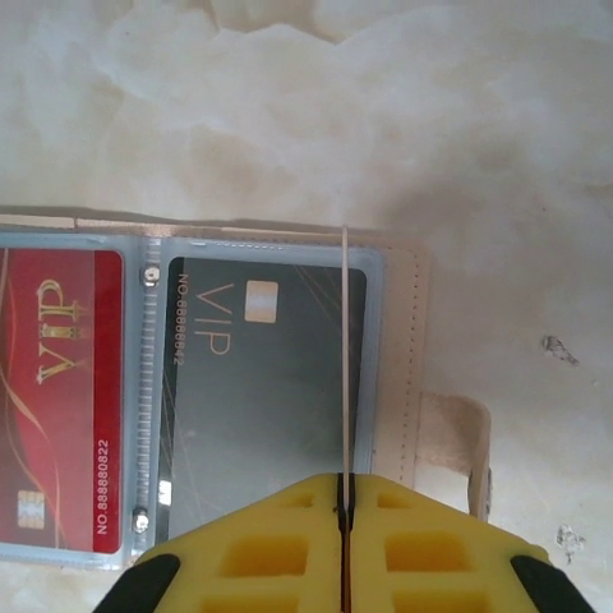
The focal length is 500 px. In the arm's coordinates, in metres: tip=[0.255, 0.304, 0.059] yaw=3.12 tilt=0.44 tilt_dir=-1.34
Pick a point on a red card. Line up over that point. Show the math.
Red card: pixel (33, 383)
Spot straight below the gripper: (366, 434)
Error right in the image ≈ -0.094 m
Error up in the image ≈ 0.013 m
Image right, in the arm's axes = (cos(yaw), sin(yaw)) = (cos(3.12), sin(3.12)) = (-1.000, 0.022)
Image up, in the arm's axes = (-sin(yaw), cos(yaw)) = (-0.022, -1.000)
Move = error right × image right + error up × image up = -0.094 × (-1.000, 0.022) + 0.013 × (-0.022, -1.000) = (0.094, -0.015) m
New position = tip + move = (0.255, 0.304) + (0.094, -0.015) = (0.349, 0.289) m
Length of the move = √(0.094² + (-0.015)²) = 0.095 m
Lined up before moving (within 0.02 m)? 0.095 ≥ 0.02, so no
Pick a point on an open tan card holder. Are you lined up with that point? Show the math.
Open tan card holder: pixel (410, 333)
Spot straight below the gripper: (366, 434)
Error right in the image ≈ 0.012 m
Error up in the image ≈ 0.028 m
Image right, in the arm's axes = (cos(yaw), sin(yaw)) = (cos(3.12), sin(3.12)) = (-1.000, 0.022)
Image up, in the arm's axes = (-sin(yaw), cos(yaw)) = (-0.022, -1.000)
Move = error right × image right + error up × image up = 0.012 × (-1.000, 0.022) + 0.028 × (-0.022, -1.000) = (-0.013, -0.028) m
New position = tip + move = (0.255, 0.304) + (-0.013, -0.028) = (0.242, 0.276) m
Length of the move = √((-0.013)² + (-0.028)²) = 0.031 m
Lined up (within 0.02 m)? 0.031 ≥ 0.02, so no
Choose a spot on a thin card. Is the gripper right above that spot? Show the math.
Thin card: pixel (345, 345)
Spot straight below the gripper: (366, 434)
Error right in the image ≈ -0.006 m
Error up in the image ≈ 0.025 m
Image right, in the arm's axes = (cos(yaw), sin(yaw)) = (cos(3.12), sin(3.12)) = (-1.000, 0.022)
Image up, in the arm's axes = (-sin(yaw), cos(yaw)) = (-0.022, -1.000)
Move = error right × image right + error up × image up = -0.006 × (-1.000, 0.022) + 0.025 × (-0.022, -1.000) = (0.005, -0.025) m
New position = tip + move = (0.255, 0.304) + (0.005, -0.025) = (0.260, 0.279) m
Length of the move = √(0.005² + (-0.025)²) = 0.025 m
Lined up (within 0.02 m)? 0.025 ≥ 0.02, so no
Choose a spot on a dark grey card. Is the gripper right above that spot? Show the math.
Dark grey card: pixel (254, 383)
Spot straight below the gripper: (366, 434)
Error right in the image ≈ -0.030 m
Error up in the image ≈ 0.014 m
Image right, in the arm's axes = (cos(yaw), sin(yaw)) = (cos(3.12), sin(3.12)) = (-1.000, 0.022)
Image up, in the arm's axes = (-sin(yaw), cos(yaw)) = (-0.022, -1.000)
Move = error right × image right + error up × image up = -0.030 × (-1.000, 0.022) + 0.014 × (-0.022, -1.000) = (0.030, -0.015) m
New position = tip + move = (0.255, 0.304) + (0.030, -0.015) = (0.285, 0.289) m
Length of the move = √(0.030² + (-0.015)²) = 0.034 m
Lined up (within 0.02 m)? 0.034 ≥ 0.02, so no
